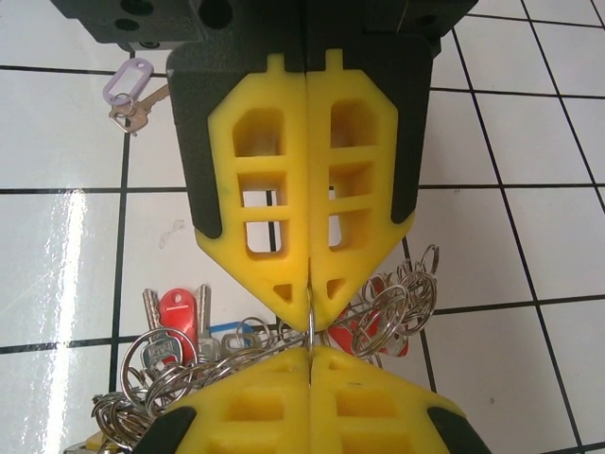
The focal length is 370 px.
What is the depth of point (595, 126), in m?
0.365
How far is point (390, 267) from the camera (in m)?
0.273
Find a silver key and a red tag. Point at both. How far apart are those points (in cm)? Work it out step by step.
Silver key: at (209, 347), depth ~ 23.0 cm
Red tag: at (177, 305), depth ~ 23.5 cm
Offset in the image plane ~ 3.3 cm
Depth offset = 23.5 - 23.0 = 0.5 cm
Distance = sqrt(offset in the image plane**2 + depth offset**2) = sqrt(3.3**2 + 0.5**2) = 3.3 cm
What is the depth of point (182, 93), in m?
0.073
